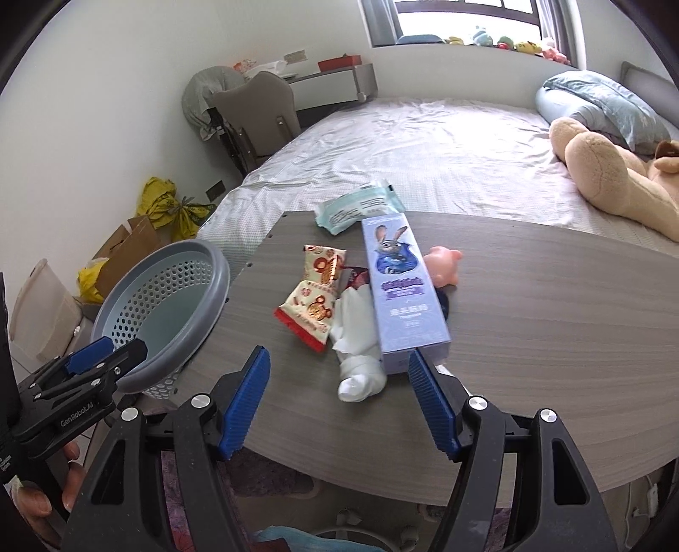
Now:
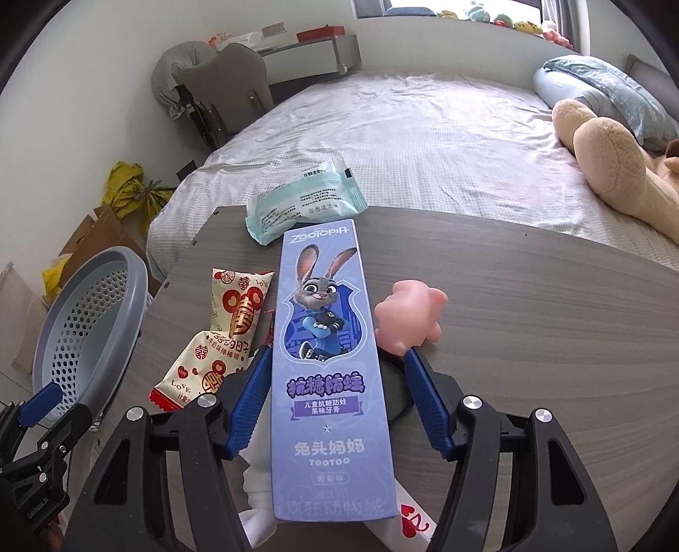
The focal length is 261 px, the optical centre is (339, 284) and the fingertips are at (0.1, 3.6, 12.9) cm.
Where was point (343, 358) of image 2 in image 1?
[410, 272]
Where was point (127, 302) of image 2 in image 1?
[217, 276]
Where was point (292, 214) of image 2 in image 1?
[355, 214]
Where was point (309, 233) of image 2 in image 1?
[378, 219]
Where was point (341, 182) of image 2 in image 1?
[386, 194]
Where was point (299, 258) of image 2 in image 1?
[376, 231]
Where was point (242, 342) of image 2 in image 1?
[334, 285]
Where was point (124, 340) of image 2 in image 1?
[214, 303]
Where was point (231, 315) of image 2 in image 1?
[320, 274]
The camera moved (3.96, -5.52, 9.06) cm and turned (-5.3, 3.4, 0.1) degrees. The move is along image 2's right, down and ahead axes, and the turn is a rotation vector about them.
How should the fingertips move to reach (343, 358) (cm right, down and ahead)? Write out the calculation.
In image 1: (410, 272)
Lens distortion: small
Without the rotation = (410, 272) rotated by (5.3, -3.4, -0.1) degrees = (394, 248)
Shift in y = 248 - 358 = -110 px
Pixels from centre = 248 - 284 = -36 px
Depth = (focal length * move down - pixels from centre * move ahead) / shift = (261 * (-5.52) - (-36) * 9.06) / (-110) = (-1440.72 - (-326.16)) / (-110) = -1114.56 / (-110) = 10.1 cm
Right of the camera = (x - centre x) * depth / focal length = (343 - 339) * 10.1 / 261 = 0.2 cm
Down from the camera = (y - centre y) * depth / focal length = (358 - 284) * 10.1 / 261 = 2.9 cm
From the fingertips = (right, down, depth) - fingertips = (0.2, 2.9, 10.1) - (0.1, 3.6, 12.9) = (0.1, -0.7, -2.8) cm
Between the fingers? maybe
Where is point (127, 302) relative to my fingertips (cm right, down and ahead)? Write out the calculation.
In image 1: (217, 276)
Lens distortion: too large to triangulate
Depth ≈ 19.2 cm
Right of the camera ≈ -20.7 cm
Down from the camera ≈ 1.7 cm
From the fingertips = (right, down, depth) - fingertips = (-20.7, 1.7, 19.2) - (0.1, 3.6, 12.9) = (-20.8, -1.9, 6.3) cm
Between the fingers? no
